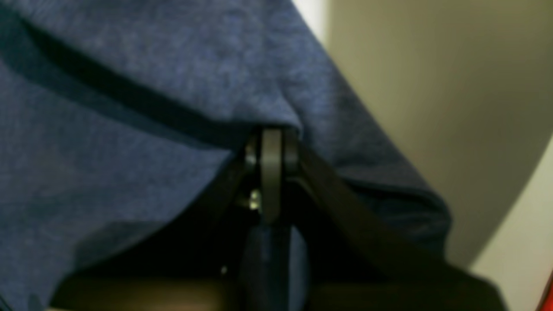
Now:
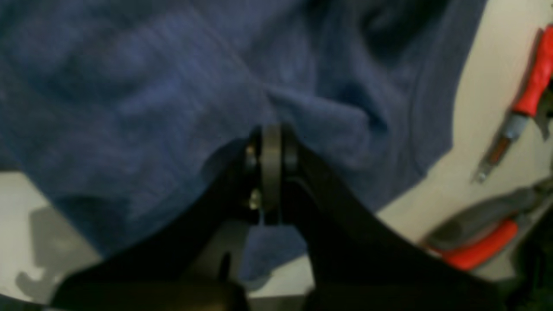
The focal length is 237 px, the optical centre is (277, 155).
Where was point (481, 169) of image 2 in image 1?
out of view
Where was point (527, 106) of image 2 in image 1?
out of view
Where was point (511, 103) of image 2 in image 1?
out of view
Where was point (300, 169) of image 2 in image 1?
on the gripper
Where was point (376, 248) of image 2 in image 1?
on the gripper
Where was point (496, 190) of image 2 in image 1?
out of view
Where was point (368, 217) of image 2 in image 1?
on the gripper
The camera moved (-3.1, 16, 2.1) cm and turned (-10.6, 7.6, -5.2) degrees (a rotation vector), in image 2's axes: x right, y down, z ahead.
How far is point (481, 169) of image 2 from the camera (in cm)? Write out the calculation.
In image 1: out of view, so can't triangulate
Estimated depth ≈ 19.5 cm
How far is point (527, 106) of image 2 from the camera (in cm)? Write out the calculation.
In image 1: out of view, so can't triangulate
Estimated depth ≈ 17.0 cm
